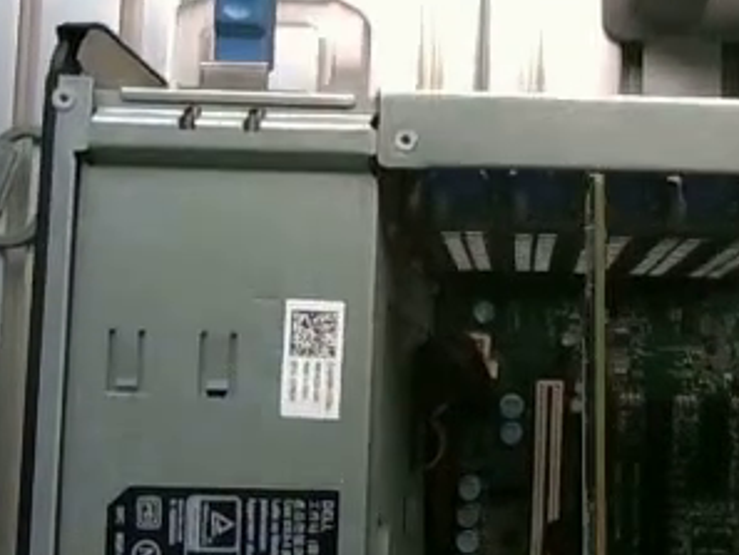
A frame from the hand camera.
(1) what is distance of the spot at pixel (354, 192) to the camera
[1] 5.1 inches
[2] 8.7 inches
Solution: 2
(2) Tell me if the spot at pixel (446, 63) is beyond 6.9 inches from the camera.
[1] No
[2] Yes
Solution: 2
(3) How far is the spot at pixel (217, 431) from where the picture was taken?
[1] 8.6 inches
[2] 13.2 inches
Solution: 1
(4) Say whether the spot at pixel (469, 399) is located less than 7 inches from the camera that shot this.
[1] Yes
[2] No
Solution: 2
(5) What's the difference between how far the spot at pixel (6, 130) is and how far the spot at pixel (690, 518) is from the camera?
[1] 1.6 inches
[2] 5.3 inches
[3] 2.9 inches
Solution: 3
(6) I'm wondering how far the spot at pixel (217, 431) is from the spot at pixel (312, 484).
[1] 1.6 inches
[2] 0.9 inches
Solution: 2
